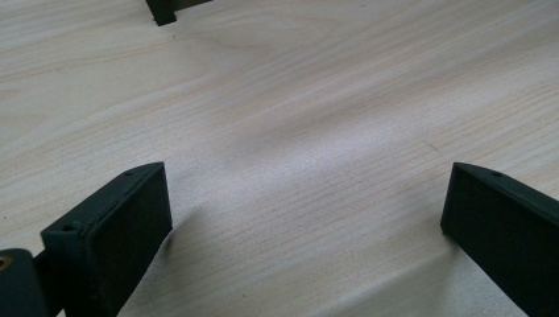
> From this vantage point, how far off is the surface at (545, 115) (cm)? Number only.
16.3
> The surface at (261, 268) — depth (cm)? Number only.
12.8
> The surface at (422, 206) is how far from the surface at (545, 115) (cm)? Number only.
9.8
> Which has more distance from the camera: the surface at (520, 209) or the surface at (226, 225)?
surface at (226, 225)
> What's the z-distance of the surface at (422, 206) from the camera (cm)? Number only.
14.0
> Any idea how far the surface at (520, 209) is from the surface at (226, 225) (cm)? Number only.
11.2
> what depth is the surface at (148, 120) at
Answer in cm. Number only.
17.4
